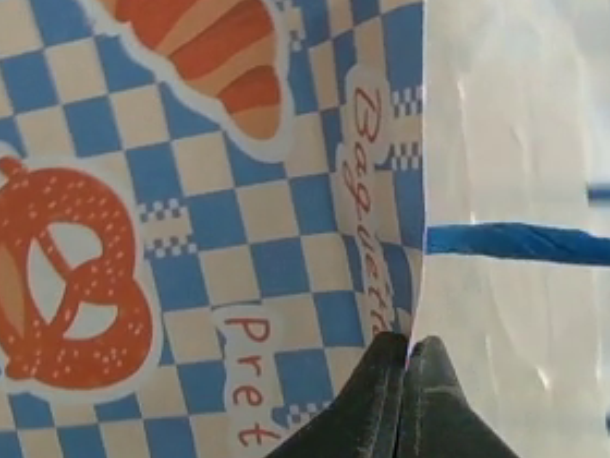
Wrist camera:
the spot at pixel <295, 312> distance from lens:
7.5 in
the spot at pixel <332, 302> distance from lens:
7.4 in
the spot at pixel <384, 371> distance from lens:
4.8 in
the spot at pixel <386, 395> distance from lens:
4.4 in
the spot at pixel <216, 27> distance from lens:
7.3 in
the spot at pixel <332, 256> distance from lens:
7.3 in
